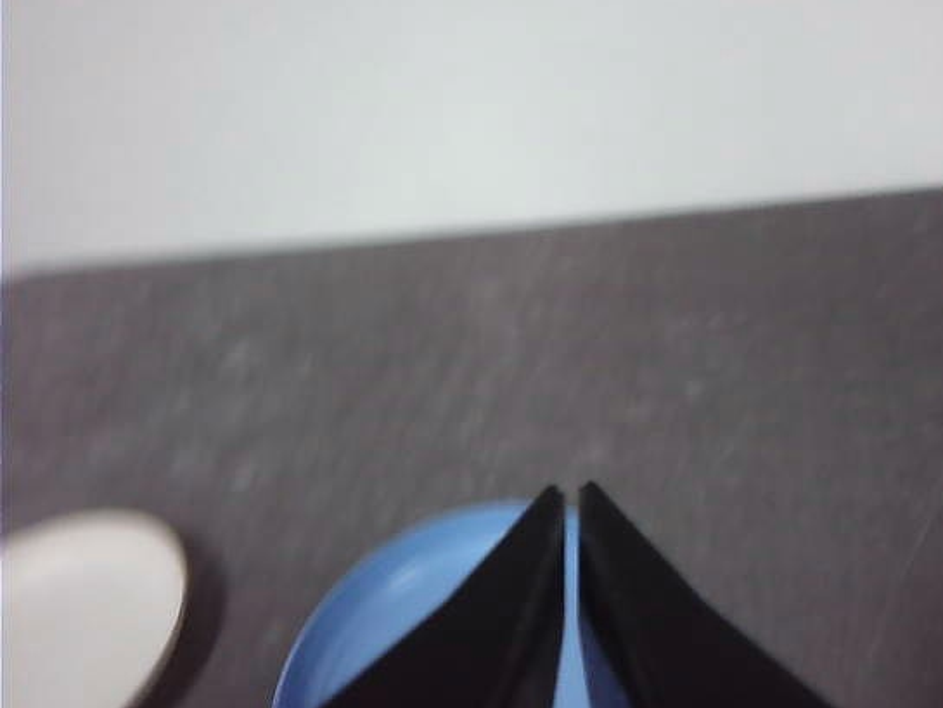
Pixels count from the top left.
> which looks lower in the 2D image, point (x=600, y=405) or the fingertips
the fingertips
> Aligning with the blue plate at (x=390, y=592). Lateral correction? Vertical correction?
10 cm left, 23 cm down
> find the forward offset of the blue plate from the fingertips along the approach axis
25 cm
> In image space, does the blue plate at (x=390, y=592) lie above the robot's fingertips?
no
